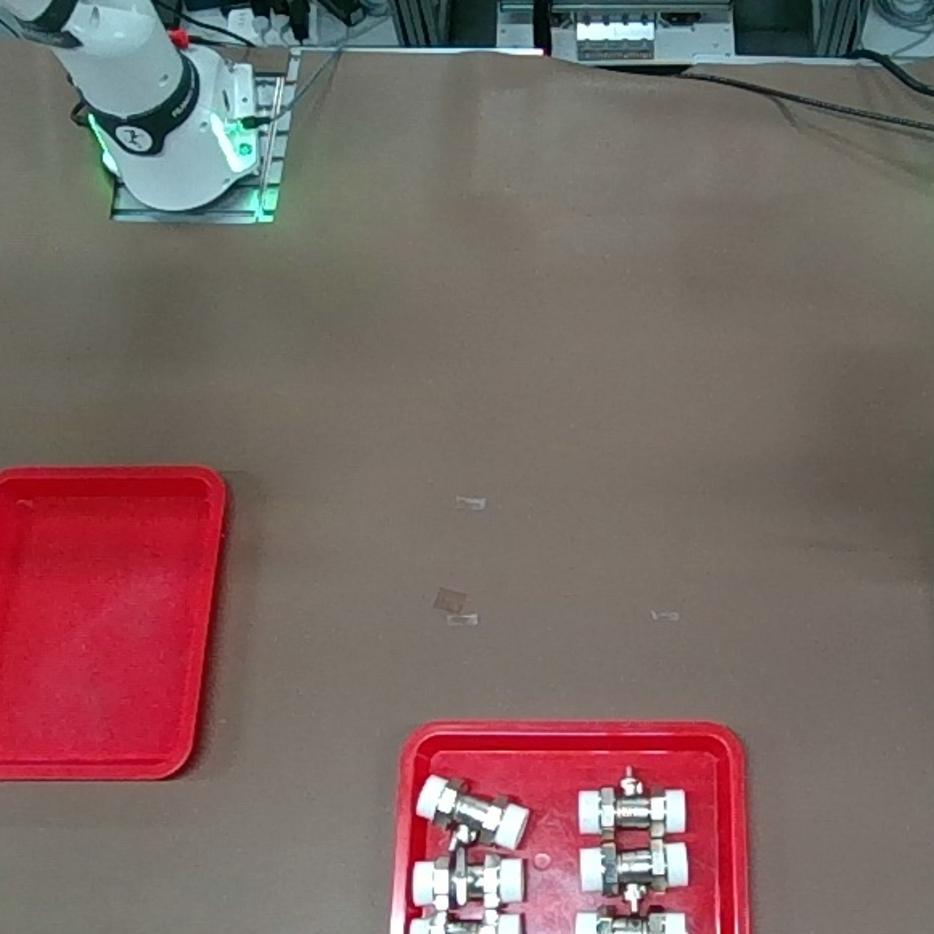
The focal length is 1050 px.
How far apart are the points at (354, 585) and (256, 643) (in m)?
0.117
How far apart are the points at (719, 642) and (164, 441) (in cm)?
65.5
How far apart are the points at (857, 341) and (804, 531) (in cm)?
24.5
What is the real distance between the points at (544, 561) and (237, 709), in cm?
35.1
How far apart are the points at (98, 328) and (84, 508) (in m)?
0.232
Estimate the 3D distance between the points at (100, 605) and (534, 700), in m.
0.471
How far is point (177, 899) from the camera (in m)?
1.012
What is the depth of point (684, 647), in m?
1.096
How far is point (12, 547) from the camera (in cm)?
112.7
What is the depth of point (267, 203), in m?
1.278
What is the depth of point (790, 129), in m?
1.307
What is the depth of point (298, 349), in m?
1.212
